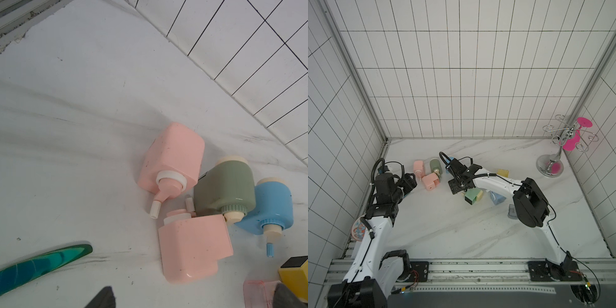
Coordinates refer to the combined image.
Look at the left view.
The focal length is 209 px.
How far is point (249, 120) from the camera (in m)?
0.483
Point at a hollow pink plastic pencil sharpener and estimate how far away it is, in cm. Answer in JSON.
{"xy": [193, 245], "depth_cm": 23.3}
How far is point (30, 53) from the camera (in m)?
0.256
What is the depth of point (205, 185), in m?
0.303
